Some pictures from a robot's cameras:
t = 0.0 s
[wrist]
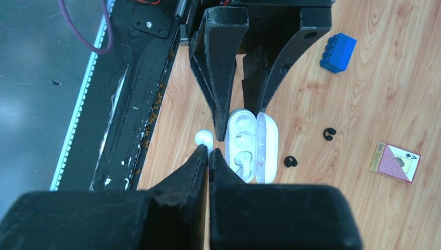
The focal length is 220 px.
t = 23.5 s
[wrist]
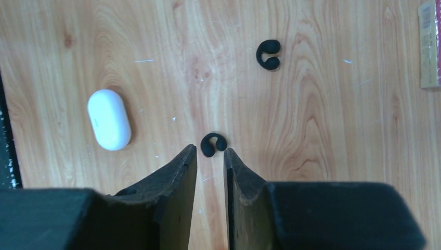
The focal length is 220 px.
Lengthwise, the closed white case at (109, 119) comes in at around 6.6 cm.
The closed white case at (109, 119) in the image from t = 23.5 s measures 3.9 cm across.
